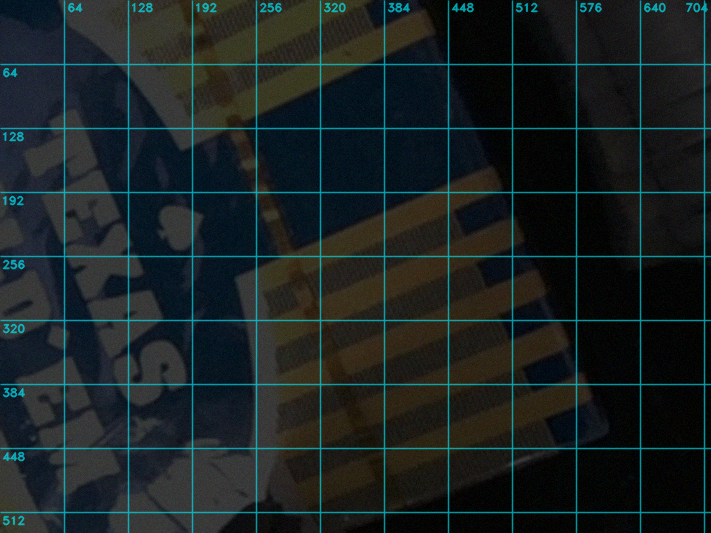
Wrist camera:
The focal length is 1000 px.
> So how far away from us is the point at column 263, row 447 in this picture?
about 9.7 cm
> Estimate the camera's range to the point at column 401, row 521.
about 10.1 cm
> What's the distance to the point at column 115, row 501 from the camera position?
about 10.3 cm
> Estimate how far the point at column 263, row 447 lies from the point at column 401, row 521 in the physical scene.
about 1.6 cm
